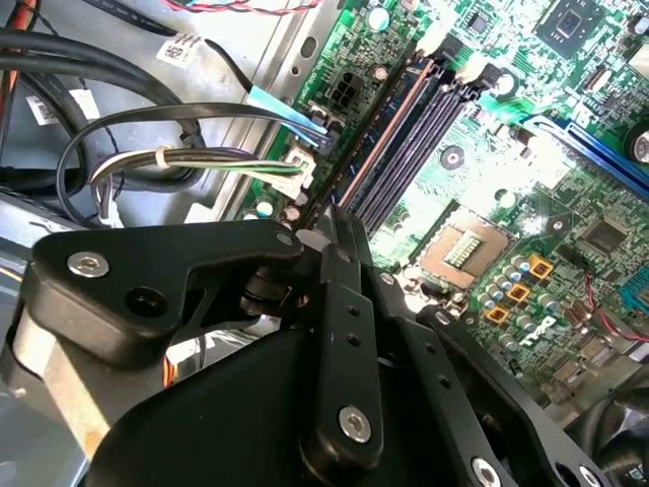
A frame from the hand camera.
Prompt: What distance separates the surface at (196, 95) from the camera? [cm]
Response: 19.2

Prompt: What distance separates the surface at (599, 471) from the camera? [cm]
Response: 8.1

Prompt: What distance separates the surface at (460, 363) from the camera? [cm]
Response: 10.4

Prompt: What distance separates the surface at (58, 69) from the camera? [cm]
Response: 13.1

